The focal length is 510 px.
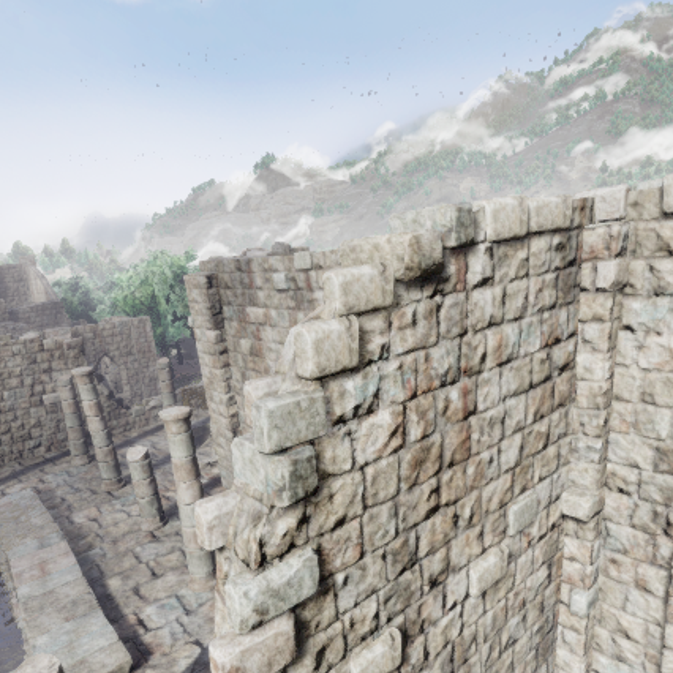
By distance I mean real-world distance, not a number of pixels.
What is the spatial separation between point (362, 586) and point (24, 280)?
6174cm

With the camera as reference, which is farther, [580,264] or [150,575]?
[150,575]

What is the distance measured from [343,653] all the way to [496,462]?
248 centimetres

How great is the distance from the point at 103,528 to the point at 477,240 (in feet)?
42.8

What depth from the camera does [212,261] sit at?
534 inches

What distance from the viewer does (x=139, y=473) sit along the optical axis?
12886 mm

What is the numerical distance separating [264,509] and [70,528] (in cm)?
1269

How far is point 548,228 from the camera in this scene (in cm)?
545

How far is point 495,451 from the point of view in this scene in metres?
5.29

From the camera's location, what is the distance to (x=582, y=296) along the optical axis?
19.9 feet

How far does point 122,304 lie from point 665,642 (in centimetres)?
4338

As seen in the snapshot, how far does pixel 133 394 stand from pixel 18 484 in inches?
684

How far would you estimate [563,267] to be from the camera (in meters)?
5.78

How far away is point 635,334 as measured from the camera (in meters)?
5.91

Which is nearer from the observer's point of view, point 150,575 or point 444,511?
point 444,511

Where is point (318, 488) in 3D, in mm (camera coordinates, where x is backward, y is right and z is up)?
(-3829, -140, -1196)

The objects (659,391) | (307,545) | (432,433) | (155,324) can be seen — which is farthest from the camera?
(155,324)

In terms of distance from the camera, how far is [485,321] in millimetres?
4967

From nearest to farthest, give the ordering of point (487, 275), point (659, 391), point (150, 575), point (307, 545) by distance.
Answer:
point (307, 545), point (487, 275), point (659, 391), point (150, 575)

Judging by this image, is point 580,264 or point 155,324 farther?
point 155,324

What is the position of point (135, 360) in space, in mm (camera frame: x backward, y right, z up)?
(-34151, -13550, -1796)

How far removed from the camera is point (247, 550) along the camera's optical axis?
3591 millimetres

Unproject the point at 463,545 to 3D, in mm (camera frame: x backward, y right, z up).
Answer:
(-5127, 1342, -2220)
